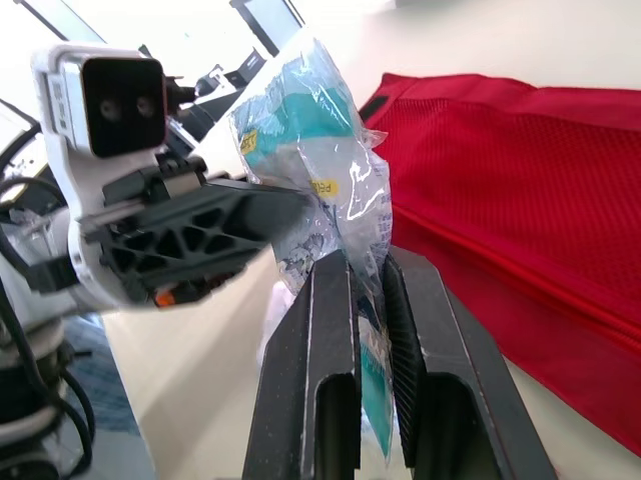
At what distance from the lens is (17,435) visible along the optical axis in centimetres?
24.3

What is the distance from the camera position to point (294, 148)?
0.10 m

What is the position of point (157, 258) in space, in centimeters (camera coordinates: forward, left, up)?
(15.6, 6.6, -0.8)

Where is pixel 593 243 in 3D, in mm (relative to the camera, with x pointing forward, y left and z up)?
(187, -132, -2)

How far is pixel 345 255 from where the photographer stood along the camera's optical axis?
8.7 cm

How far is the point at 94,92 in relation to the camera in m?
0.16

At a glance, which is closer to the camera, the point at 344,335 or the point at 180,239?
the point at 344,335

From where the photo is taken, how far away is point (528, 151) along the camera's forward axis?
0.804 ft

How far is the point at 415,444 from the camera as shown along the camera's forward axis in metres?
0.07

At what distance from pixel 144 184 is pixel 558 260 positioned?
195mm

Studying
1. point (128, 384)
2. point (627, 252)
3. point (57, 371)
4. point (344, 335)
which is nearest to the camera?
point (344, 335)

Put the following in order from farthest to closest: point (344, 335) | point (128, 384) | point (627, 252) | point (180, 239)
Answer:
point (128, 384), point (627, 252), point (180, 239), point (344, 335)

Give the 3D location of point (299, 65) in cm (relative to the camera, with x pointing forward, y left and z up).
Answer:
(9.5, 0.5, 4.3)

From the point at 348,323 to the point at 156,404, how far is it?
341mm

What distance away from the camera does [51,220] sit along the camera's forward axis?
19.9cm

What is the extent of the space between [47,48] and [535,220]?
245 millimetres

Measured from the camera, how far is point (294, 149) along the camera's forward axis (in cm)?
9.5

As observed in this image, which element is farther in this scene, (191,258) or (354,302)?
(191,258)

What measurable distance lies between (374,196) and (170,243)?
0.322 feet

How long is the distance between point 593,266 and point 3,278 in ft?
0.99

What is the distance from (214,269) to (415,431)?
0.11 m

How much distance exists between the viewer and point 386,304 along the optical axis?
8.3cm

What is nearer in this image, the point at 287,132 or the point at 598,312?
the point at 287,132
